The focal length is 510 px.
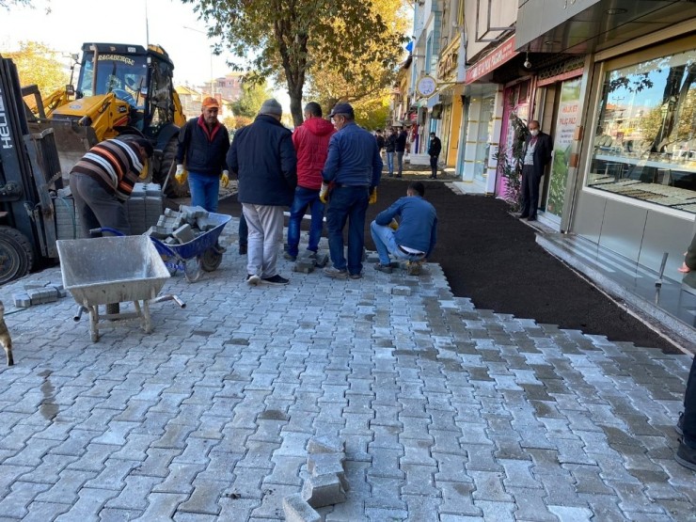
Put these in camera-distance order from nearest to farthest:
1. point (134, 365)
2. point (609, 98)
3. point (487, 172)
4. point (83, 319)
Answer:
point (134, 365), point (83, 319), point (609, 98), point (487, 172)

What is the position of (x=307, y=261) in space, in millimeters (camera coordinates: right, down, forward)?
(-549, 0, 6816)

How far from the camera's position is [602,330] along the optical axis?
4965 mm

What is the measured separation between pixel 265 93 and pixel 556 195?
75.3 meters

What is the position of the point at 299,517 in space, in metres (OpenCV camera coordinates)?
(-0.21, 1.09, 2.15)

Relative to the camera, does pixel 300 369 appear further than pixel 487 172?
No

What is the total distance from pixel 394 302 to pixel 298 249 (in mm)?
2407

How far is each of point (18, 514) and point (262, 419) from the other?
1.30 meters

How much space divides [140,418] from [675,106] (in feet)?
22.8

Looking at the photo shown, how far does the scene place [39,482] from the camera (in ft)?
8.32

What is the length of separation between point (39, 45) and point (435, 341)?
3234 cm

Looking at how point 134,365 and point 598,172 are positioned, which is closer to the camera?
point 134,365

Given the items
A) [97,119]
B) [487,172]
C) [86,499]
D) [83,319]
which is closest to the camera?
[86,499]

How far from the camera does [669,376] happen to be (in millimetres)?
3973

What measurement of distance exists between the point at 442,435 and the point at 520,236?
667 centimetres

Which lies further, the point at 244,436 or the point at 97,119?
the point at 97,119

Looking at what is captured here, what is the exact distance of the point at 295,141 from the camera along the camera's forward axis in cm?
676

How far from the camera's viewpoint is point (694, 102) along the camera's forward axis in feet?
19.8

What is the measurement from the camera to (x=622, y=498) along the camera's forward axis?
101 inches

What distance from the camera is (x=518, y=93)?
12.9m

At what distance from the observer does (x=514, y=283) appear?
639 centimetres

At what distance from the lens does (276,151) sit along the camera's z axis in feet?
18.3

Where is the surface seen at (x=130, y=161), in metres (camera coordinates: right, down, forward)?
(-2.30, -1.05, 5.38)
